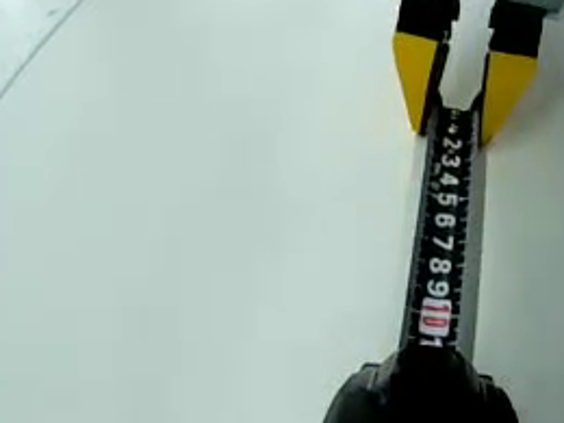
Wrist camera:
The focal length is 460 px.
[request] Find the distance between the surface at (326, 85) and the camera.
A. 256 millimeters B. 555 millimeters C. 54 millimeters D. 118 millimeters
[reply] A
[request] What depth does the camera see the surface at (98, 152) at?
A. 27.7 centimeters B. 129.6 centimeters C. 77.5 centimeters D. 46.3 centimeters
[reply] A
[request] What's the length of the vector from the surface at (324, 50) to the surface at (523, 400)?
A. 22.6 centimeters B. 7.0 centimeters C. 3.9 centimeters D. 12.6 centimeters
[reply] A
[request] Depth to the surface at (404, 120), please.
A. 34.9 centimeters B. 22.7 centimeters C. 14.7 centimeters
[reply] B
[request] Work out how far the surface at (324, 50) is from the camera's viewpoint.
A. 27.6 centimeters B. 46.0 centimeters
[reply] A
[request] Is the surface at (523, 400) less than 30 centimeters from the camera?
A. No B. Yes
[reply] B
